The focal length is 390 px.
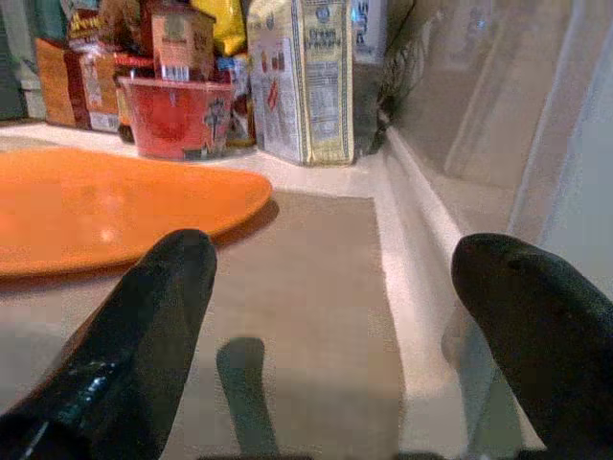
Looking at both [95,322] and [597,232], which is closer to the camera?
[95,322]

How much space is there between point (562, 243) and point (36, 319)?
182mm

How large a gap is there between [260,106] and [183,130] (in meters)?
0.12

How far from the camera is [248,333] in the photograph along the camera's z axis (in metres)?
0.15

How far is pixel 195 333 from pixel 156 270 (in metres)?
0.02

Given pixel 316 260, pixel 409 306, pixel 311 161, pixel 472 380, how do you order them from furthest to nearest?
1. pixel 311 161
2. pixel 316 260
3. pixel 409 306
4. pixel 472 380

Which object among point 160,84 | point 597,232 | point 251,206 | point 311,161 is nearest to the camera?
point 597,232

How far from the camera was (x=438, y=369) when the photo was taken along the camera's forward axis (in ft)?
0.43

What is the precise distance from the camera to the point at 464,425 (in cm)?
12.9

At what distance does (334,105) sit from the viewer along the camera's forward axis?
0.45 meters

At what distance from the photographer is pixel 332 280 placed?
0.632 ft

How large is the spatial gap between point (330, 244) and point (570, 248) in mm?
143

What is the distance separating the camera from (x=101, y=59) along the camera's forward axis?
1.793ft

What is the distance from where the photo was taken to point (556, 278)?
7.2 cm

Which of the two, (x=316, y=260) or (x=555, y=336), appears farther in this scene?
(x=316, y=260)

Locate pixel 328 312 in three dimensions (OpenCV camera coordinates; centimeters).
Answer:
(0.8, 3.7, 16.6)

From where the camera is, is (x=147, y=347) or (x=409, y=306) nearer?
(x=147, y=347)

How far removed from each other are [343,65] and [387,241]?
0.888 ft

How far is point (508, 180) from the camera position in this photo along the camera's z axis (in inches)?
5.00

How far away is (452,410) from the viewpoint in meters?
0.13

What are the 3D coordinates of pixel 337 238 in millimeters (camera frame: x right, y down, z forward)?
(18, 8, 247)

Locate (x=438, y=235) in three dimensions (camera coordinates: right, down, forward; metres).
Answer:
(0.060, 0.004, 0.181)

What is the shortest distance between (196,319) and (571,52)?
0.12 m
